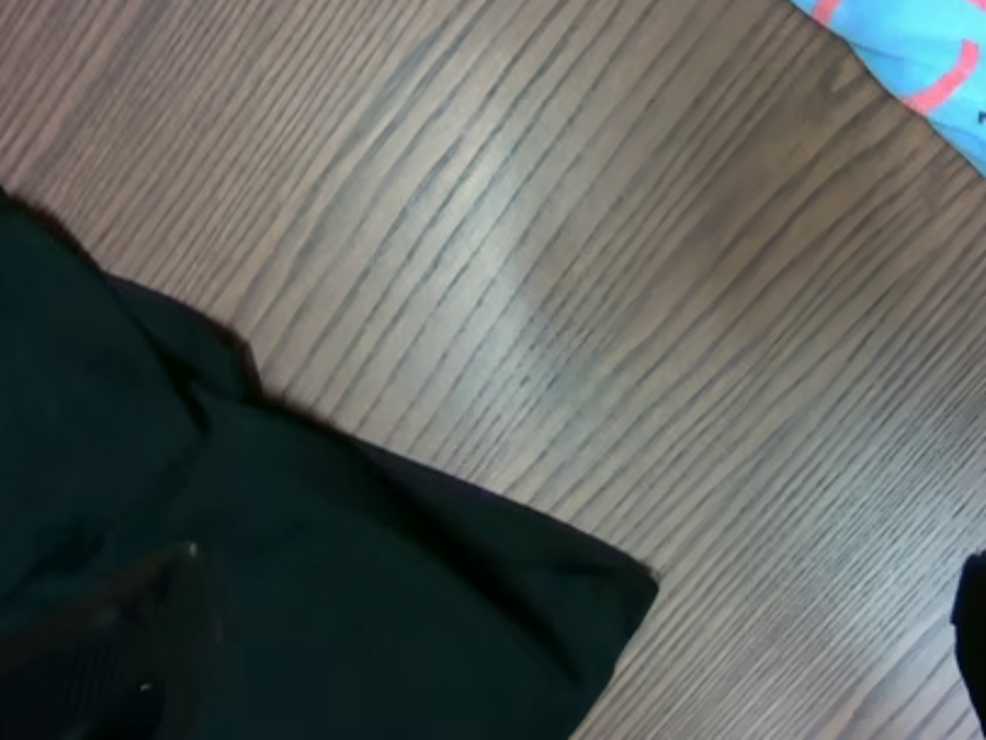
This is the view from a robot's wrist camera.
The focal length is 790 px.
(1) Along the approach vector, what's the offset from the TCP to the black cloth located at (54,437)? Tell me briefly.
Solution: 0.174 m in the pointing direction.
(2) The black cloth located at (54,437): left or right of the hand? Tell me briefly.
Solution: Left, no doubt.
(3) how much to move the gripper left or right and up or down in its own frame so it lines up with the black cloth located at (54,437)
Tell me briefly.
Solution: Move the gripper 0.202 m left and 0.099 m down.
